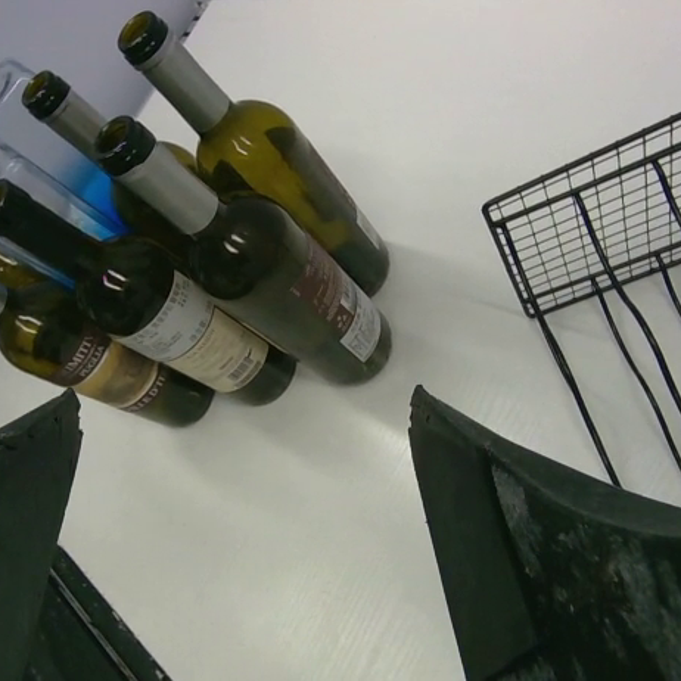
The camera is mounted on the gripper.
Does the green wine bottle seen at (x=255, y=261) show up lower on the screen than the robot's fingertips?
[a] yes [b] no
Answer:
b
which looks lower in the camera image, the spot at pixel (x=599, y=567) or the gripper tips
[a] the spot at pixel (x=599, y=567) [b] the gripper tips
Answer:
a
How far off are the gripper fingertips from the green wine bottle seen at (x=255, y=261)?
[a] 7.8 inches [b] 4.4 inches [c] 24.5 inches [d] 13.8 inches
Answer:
a
